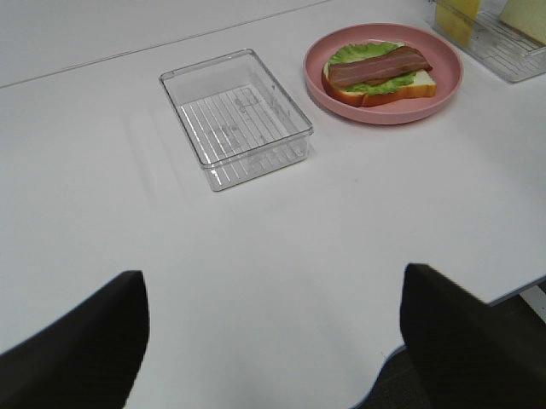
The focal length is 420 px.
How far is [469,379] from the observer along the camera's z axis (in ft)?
0.280

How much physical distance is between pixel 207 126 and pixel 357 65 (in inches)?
8.57

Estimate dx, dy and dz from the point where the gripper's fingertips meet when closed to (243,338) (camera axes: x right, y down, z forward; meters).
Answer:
(-0.024, 0.100, 0.242)

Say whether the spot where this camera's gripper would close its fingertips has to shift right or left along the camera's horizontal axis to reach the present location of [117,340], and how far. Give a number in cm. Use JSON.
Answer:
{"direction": "left", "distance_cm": 3.6}

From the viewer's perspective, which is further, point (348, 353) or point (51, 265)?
point (51, 265)

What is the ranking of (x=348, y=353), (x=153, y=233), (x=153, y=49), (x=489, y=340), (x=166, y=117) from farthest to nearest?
(x=153, y=49) > (x=166, y=117) > (x=153, y=233) > (x=348, y=353) > (x=489, y=340)

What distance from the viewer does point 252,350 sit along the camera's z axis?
356 millimetres

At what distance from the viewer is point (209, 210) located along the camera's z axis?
45.8 cm

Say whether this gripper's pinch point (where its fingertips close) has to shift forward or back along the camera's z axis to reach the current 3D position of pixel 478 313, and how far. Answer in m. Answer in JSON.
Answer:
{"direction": "back", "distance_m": 0.032}

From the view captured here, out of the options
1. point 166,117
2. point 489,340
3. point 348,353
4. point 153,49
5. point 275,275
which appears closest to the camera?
point 489,340

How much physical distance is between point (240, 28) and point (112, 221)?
16.30 inches

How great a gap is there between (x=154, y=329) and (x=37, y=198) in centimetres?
22.5

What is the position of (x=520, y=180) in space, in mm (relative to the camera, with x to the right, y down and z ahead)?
(272, -6, 464)

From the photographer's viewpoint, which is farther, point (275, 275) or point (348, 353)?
point (275, 275)

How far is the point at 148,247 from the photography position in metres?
0.430

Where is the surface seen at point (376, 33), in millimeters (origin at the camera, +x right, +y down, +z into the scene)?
(158, -229, 637)

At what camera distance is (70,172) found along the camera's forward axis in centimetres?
50.6

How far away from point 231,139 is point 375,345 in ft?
0.973

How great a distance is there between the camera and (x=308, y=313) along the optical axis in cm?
37.5

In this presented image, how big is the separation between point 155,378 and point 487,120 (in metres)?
0.473

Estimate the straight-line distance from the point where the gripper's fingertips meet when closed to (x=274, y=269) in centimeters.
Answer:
28.9

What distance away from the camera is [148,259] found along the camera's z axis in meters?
0.421

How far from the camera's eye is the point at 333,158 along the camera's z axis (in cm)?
50.2

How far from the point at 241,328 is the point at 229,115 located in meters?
0.294

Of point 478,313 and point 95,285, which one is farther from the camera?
point 95,285

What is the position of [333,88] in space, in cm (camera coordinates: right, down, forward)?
(8.2, -12.8, 55.2)

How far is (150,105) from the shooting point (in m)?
0.586
